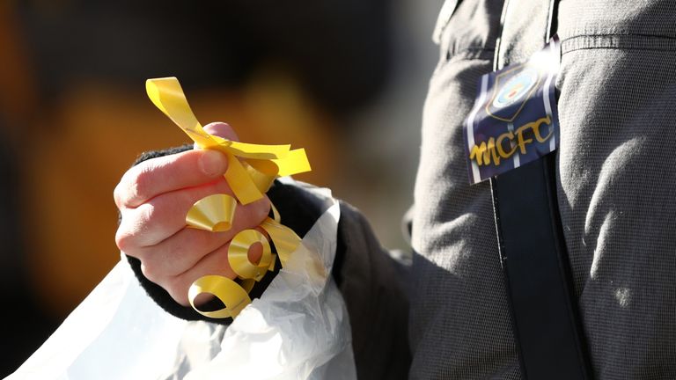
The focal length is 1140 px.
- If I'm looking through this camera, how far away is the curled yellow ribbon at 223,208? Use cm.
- 75.7 cm.
